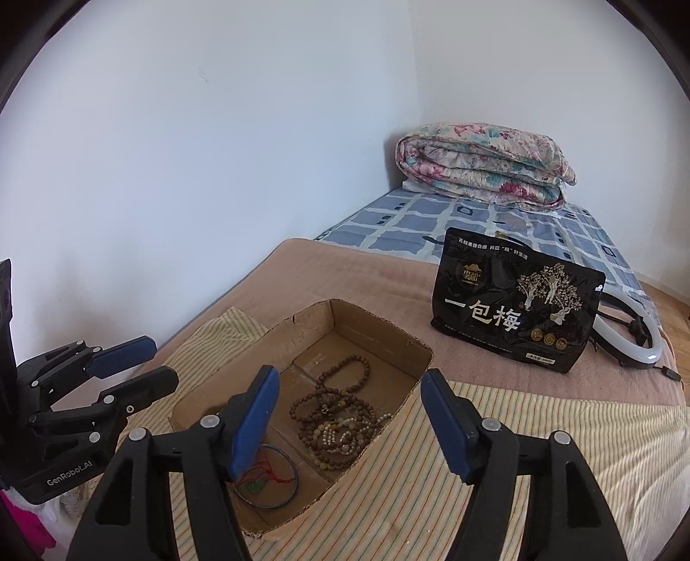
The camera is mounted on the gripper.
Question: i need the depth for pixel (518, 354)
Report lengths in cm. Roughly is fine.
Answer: It's 31 centimetres away.

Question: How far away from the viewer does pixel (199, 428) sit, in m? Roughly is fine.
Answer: It's about 0.07 metres away.

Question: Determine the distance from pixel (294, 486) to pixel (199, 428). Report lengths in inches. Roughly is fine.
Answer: The distance is about 8 inches.

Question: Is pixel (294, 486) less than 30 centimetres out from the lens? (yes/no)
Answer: Yes

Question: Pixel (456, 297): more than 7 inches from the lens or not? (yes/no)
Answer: Yes

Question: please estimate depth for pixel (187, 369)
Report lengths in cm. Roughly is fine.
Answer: Roughly 34 centimetres from the viewpoint.

